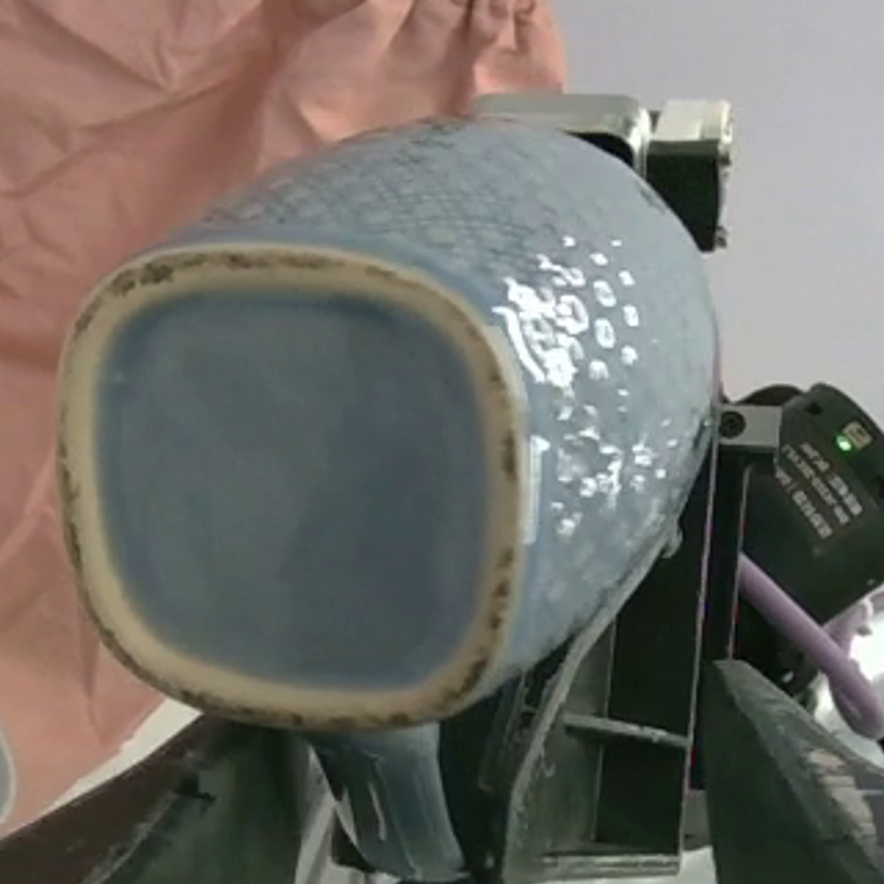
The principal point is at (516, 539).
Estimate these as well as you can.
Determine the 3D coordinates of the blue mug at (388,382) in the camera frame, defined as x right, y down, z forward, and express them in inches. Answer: (-0.4, -0.5, 3.7)
